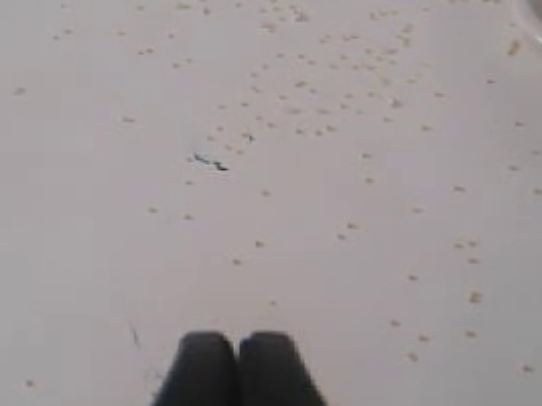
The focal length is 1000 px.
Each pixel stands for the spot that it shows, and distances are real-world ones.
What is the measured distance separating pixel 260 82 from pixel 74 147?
2.73 inches

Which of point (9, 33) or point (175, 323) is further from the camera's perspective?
point (9, 33)

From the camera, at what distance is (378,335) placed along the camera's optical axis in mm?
277

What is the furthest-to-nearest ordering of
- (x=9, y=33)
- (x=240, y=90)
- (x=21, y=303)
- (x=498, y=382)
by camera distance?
(x=9, y=33) > (x=240, y=90) > (x=21, y=303) > (x=498, y=382)

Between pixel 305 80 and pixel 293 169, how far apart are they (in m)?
0.043

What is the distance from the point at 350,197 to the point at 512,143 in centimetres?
5.6

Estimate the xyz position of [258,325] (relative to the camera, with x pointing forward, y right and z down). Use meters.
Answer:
(0.282, -0.004, 0.034)

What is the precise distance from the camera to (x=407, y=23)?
1.201ft

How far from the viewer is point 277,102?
0.343m

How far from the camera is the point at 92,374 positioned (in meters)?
0.274

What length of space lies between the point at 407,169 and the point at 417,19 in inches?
3.01

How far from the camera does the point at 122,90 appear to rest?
0.353 meters

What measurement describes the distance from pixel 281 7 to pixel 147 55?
0.055 metres

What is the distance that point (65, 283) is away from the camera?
0.296 meters

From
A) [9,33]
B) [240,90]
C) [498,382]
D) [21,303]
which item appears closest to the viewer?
[498,382]

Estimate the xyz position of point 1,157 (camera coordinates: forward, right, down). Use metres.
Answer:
(0.335, -0.092, -0.015)

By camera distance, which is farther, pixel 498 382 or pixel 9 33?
pixel 9 33

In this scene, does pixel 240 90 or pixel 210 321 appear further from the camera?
pixel 240 90

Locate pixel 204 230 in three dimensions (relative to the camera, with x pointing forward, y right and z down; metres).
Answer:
(0.306, -0.021, 0.008)

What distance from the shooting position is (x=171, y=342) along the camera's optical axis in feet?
0.918

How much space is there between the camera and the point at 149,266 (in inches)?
11.73

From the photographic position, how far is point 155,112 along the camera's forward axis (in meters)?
0.344

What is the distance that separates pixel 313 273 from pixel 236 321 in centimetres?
2.7
